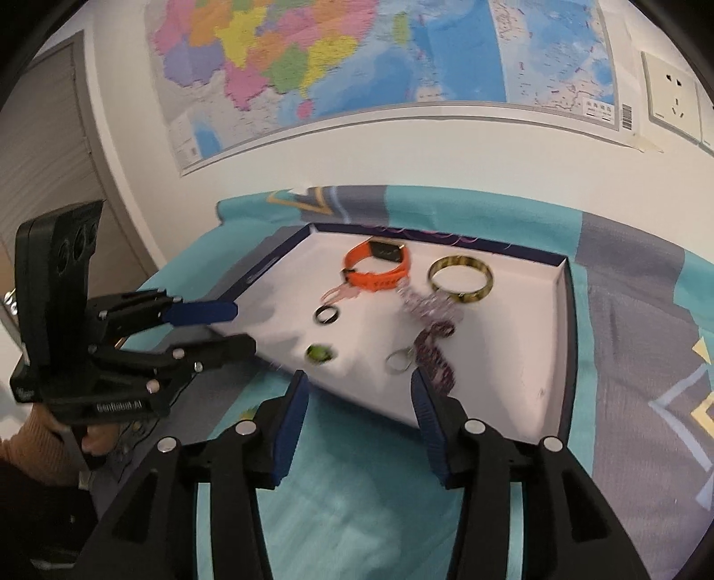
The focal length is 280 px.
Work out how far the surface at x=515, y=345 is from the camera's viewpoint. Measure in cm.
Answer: The surface at x=515, y=345 sits about 17.8 centimeters away.
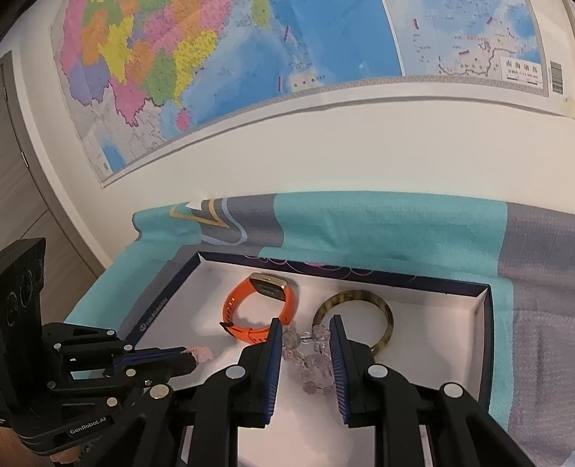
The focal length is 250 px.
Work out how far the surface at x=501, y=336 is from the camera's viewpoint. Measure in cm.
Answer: The surface at x=501, y=336 sits about 11.8 centimeters away.
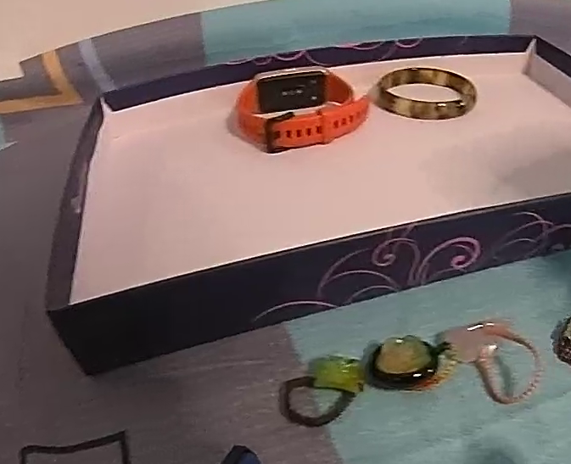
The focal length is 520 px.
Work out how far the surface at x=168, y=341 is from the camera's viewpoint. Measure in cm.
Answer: The surface at x=168, y=341 sits about 17.4 centimeters away.
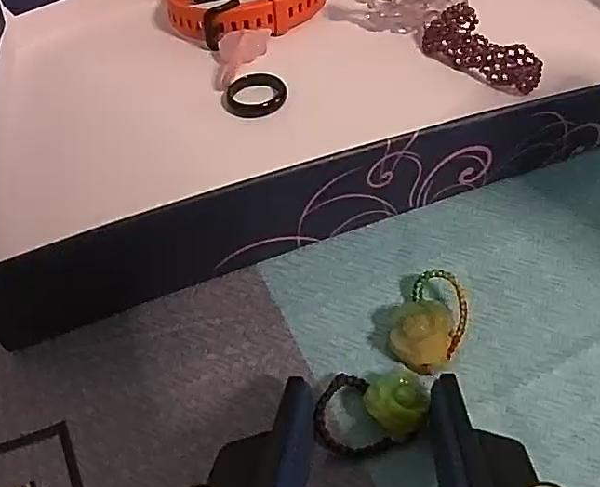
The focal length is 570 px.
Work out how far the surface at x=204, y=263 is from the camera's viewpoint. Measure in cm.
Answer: The surface at x=204, y=263 sits about 15.0 centimeters away.
